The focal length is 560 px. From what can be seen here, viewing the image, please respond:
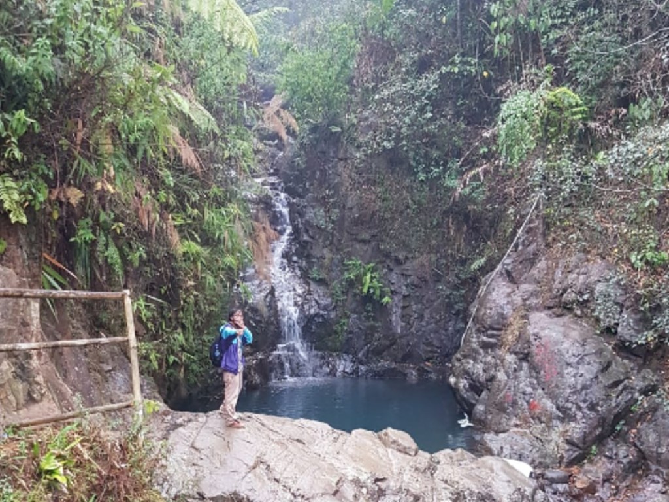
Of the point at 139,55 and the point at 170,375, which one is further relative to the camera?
the point at 170,375

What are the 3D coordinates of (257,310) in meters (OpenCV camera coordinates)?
(-1.87, 1.43, 13.38)

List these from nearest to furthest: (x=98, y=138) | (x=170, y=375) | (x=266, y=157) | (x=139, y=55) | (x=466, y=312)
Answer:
(x=98, y=138), (x=139, y=55), (x=170, y=375), (x=466, y=312), (x=266, y=157)

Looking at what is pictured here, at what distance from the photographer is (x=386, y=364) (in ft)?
45.8

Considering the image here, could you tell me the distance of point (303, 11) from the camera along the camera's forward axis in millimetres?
21406

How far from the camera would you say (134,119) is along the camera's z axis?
5.99m

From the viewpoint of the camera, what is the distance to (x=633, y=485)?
6.88m

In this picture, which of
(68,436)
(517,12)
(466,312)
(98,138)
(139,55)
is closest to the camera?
(68,436)

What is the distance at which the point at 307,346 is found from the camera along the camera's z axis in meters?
14.1

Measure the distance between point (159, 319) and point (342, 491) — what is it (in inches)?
159

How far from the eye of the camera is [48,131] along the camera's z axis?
18.1ft

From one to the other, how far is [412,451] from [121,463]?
3807mm

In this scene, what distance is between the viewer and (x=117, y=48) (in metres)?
5.77

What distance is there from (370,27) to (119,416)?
12.9 m

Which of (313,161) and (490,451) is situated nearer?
(490,451)

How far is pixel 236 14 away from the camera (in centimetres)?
850

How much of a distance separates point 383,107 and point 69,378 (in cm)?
1066

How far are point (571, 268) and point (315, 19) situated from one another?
13287 mm

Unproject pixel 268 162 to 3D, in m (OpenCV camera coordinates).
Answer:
(-1.96, -2.64, 16.55)

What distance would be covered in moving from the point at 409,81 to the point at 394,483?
35.3 ft

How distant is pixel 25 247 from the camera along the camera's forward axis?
218 inches

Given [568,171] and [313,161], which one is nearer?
[568,171]

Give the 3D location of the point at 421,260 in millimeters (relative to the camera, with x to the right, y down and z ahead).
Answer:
(2222, 243, 14250)
